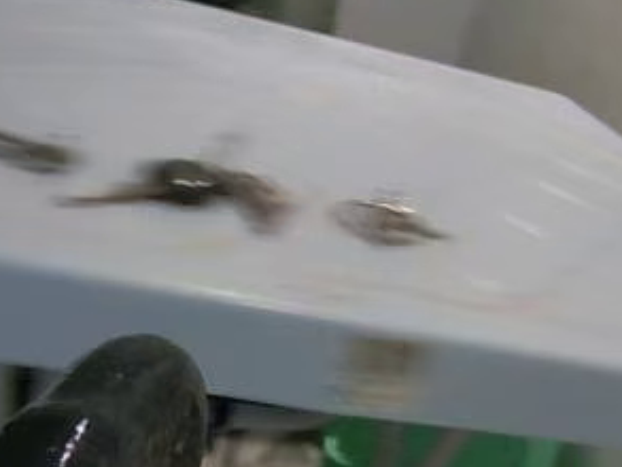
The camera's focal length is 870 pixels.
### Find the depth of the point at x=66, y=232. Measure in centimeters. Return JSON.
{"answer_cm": 34.3}

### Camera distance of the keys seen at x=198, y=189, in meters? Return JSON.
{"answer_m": 0.408}

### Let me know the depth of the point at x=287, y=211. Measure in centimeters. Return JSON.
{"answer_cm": 42.6}

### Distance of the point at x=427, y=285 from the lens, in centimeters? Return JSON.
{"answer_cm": 38.0}

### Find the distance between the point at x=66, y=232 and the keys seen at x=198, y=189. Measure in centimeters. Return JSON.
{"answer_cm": 8.0}

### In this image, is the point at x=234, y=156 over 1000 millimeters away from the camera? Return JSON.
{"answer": false}

